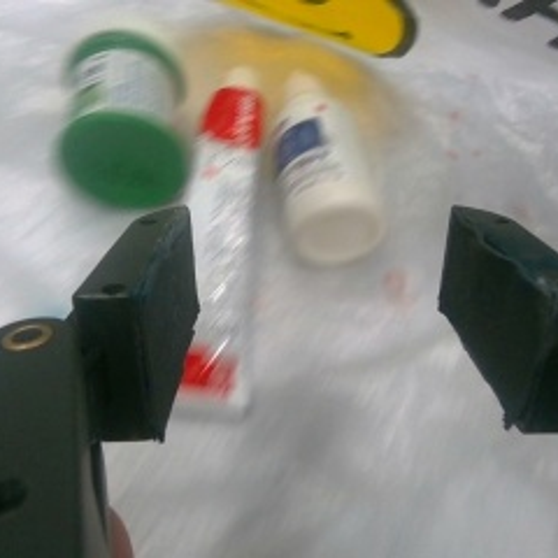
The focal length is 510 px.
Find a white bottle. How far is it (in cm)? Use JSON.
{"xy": [331, 208], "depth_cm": 16.5}
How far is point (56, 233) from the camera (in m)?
0.16
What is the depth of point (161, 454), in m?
0.13
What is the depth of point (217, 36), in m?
0.23
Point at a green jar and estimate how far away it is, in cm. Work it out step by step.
Pixel: (124, 149)
Edge pixels: (123, 31), (123, 205)
Span in pixels = 205 - 31 = 174 px
True span ≈ 5.7 cm
Depth = focal length · true span / span in pixels = 510 · 5.7 / 174 = 16.7 cm
